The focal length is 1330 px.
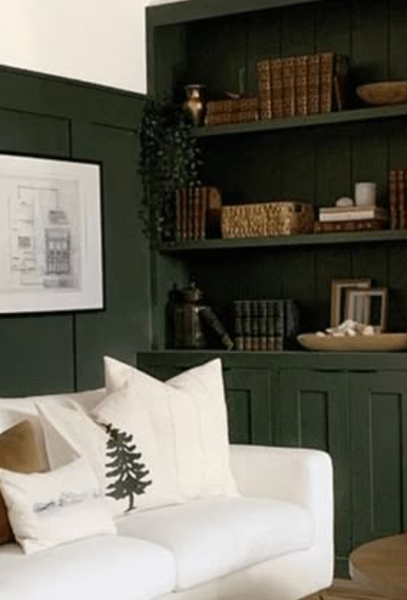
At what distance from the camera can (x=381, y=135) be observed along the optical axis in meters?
5.91

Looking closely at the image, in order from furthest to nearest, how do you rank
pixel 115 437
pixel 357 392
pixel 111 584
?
pixel 357 392, pixel 115 437, pixel 111 584

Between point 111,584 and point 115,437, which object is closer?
point 111,584

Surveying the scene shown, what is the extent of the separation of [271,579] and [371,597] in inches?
37.4

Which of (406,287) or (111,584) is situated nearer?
(111,584)

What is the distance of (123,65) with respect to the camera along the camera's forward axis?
5.93 meters

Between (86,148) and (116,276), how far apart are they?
584 mm

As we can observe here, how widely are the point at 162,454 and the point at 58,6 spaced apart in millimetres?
2137

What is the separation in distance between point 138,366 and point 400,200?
53.8 inches

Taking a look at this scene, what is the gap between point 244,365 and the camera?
573 centimetres

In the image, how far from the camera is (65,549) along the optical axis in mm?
3571

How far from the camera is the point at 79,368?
5.59 metres

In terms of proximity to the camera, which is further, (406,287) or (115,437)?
(406,287)

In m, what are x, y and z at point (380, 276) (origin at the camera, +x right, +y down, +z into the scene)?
(0.77, -0.10, 5.90)

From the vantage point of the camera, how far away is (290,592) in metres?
4.32

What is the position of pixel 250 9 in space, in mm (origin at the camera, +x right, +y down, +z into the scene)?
(201, -1275, 5945)

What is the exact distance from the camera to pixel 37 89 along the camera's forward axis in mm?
5334

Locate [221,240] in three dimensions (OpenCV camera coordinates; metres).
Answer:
(0.08, -0.26, 5.98)

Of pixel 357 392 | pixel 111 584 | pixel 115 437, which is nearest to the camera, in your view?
pixel 111 584

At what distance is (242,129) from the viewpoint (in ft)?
19.4

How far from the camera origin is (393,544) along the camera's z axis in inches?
140

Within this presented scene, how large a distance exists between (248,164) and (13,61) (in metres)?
1.44

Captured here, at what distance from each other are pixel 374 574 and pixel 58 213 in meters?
2.61
